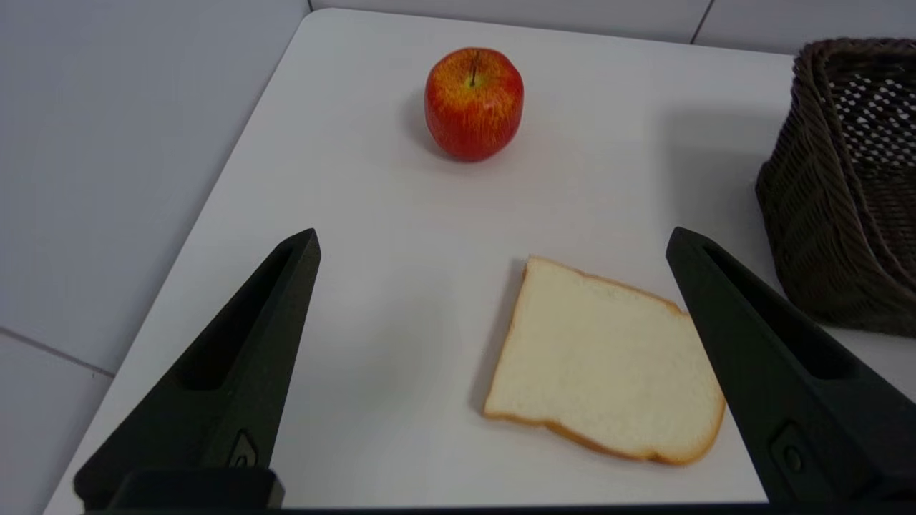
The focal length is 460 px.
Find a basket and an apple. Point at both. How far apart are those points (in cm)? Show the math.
Basket: pixel (838, 172), depth ≈ 25.0 cm
Apple: pixel (475, 90), depth ≈ 32.9 cm
Offset in the image plane ≈ 21.0 cm
Depth offset = 32.9 − 25.0 = 7.9 cm
Distance = √(offset in the image plane² + depth offset²) = √(21.0² + 7.9²) = 22.4 cm
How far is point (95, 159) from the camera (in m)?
0.271
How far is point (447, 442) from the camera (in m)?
0.273
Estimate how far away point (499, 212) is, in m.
0.357
